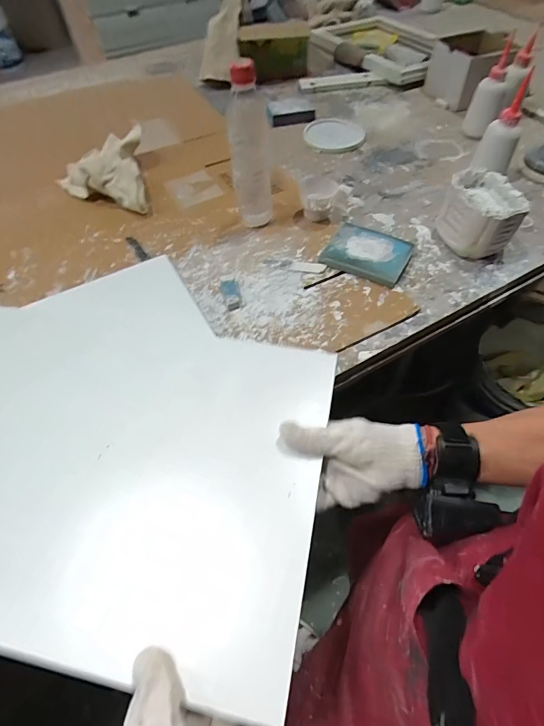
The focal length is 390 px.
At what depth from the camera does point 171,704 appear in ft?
0.880

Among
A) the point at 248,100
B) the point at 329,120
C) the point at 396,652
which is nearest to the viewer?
the point at 396,652

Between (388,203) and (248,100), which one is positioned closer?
(248,100)

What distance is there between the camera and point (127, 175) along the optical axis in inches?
26.81

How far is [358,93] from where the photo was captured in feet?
3.113

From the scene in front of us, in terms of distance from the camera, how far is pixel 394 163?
764mm

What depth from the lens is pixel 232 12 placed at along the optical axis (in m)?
0.854

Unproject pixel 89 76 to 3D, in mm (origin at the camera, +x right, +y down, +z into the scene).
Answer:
(-471, -740, 1017)

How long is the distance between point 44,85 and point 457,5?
4.202ft

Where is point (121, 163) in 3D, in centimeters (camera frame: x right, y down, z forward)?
(-26.1, -34.5, 68.1)

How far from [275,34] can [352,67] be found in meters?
0.206

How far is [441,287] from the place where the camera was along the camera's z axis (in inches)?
22.49

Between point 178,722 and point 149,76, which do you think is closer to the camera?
point 178,722

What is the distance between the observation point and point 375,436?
1.215ft

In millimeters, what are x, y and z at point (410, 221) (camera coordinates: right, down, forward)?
(233, -238, 662)

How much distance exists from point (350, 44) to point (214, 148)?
67.4 centimetres

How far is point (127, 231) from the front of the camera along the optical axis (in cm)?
66.1

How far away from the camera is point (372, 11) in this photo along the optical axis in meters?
1.205

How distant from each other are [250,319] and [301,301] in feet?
0.252

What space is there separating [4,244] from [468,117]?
2.889ft

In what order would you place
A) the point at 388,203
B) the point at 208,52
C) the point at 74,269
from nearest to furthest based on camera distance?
the point at 74,269 → the point at 388,203 → the point at 208,52

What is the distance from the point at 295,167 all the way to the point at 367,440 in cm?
60.0

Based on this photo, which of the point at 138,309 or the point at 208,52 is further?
the point at 208,52
